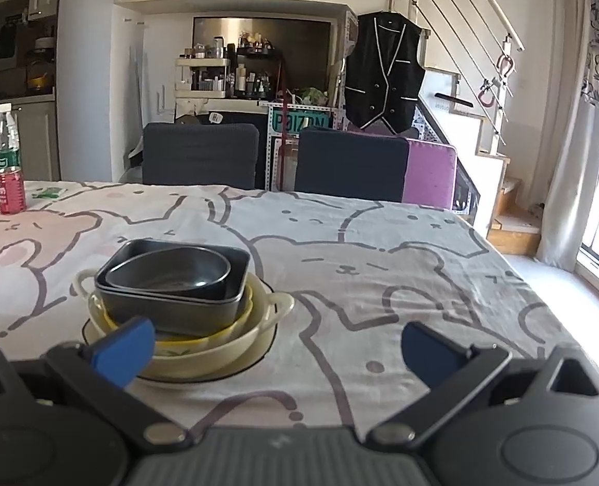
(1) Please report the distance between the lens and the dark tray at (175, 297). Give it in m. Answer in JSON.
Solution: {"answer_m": 0.33}
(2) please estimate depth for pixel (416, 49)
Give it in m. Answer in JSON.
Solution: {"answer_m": 2.06}
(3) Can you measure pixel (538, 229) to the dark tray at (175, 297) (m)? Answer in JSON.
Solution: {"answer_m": 3.09}
